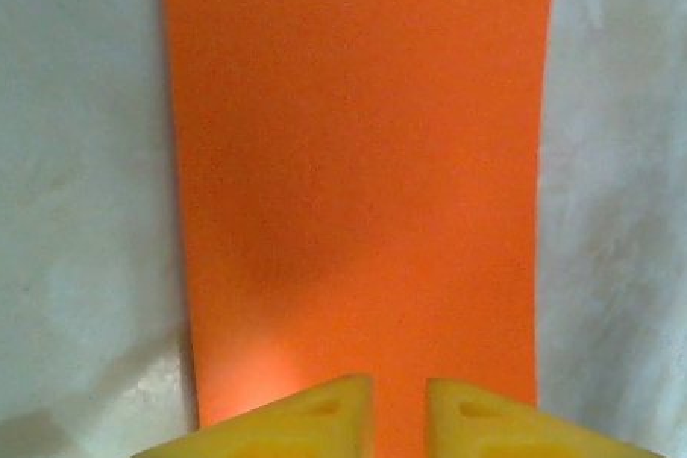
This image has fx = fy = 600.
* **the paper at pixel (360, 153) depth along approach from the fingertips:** 0.037 m
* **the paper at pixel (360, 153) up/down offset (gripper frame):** up by 0.028 m
